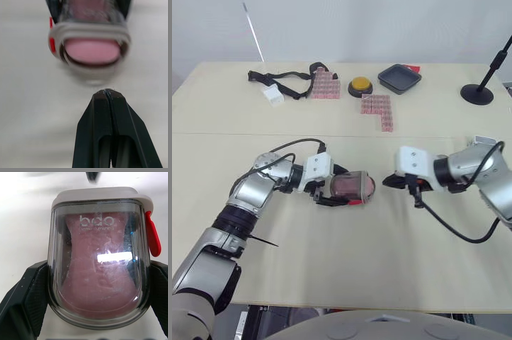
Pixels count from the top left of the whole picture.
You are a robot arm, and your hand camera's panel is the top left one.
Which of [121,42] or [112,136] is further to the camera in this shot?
[121,42]

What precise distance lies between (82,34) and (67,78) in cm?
5.3

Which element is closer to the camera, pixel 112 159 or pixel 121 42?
pixel 112 159

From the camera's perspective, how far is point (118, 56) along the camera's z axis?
12.7 centimetres

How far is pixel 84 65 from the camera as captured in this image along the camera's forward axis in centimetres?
12.5

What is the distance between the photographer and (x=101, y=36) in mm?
113

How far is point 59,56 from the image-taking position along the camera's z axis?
0.430 feet

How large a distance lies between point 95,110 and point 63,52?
77 mm

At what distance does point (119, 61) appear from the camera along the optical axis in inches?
5.35

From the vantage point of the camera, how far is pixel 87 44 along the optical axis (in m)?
0.116

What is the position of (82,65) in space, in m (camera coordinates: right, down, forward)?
(-0.001, -0.017, 0.125)

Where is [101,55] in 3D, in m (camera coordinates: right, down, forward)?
(0.016, -0.025, 0.118)

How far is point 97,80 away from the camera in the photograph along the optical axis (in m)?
0.153

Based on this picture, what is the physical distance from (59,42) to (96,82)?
5.9 cm

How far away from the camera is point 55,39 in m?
0.119

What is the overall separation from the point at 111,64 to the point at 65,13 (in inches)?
2.38
